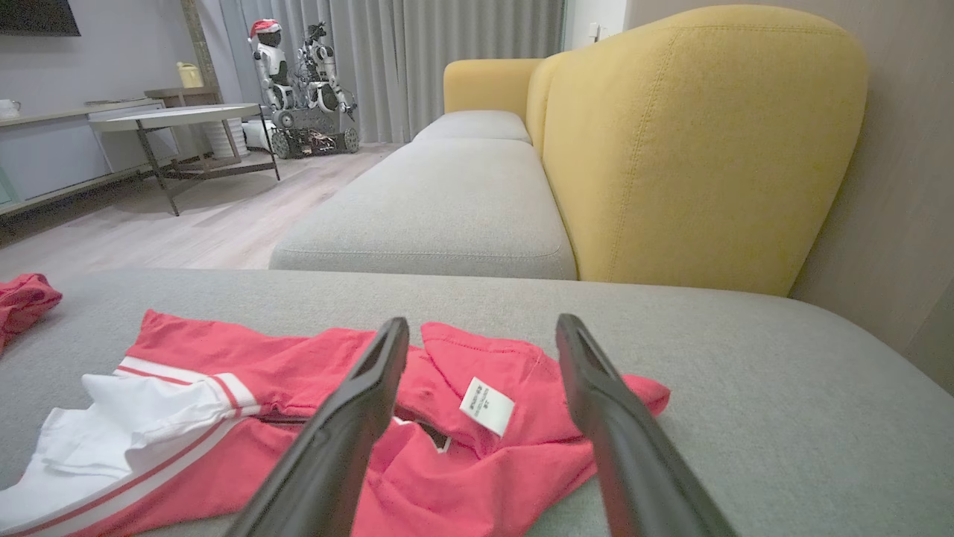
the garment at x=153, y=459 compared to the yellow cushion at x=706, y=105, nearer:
garment
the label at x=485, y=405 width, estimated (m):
0.031
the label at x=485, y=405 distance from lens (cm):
22.7
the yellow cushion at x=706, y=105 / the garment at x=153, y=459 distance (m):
0.613
